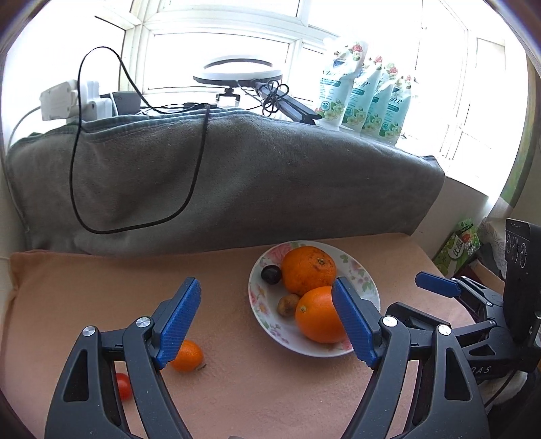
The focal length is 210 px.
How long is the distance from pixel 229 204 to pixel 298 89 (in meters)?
0.954

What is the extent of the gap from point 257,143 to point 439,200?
52.6 centimetres

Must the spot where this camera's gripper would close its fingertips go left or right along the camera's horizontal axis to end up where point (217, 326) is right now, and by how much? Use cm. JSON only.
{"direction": "left", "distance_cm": 5.7}

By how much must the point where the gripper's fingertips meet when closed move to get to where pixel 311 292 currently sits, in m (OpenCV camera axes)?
(0.047, 0.036, 0.075)

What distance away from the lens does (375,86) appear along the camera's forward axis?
0.353 m

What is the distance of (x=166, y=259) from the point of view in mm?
270

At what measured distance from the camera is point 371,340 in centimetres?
6.4

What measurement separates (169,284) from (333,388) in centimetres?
24.0

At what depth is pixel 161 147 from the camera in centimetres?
18.6

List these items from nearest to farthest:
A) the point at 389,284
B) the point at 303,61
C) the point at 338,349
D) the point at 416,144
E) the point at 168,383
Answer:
the point at 168,383
the point at 338,349
the point at 389,284
the point at 303,61
the point at 416,144

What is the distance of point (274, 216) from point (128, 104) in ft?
0.850

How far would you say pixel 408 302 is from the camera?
274 mm

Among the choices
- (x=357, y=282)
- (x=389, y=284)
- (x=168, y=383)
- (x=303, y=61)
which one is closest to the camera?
(x=168, y=383)

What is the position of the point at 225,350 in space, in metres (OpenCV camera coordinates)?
(-0.046, 0.139, 0.195)

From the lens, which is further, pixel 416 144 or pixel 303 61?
pixel 416 144

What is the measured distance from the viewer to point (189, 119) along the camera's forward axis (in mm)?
193

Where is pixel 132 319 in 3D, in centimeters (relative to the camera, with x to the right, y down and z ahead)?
(-16.1, 11.5, 19.2)

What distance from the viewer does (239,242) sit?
0.948ft

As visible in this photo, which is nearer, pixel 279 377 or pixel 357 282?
pixel 279 377

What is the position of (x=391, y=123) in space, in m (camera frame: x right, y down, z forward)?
(0.326, -0.264, 0.427)

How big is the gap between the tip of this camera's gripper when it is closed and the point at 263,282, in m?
0.131

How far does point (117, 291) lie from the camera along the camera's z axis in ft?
0.699

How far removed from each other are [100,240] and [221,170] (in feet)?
0.667

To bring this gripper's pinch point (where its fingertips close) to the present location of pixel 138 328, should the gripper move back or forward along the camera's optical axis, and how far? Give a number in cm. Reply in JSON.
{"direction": "back", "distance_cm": 6.5}

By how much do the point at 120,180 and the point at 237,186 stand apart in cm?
13.5

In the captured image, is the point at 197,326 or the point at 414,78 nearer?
the point at 197,326

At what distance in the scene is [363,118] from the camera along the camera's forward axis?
40.5 cm
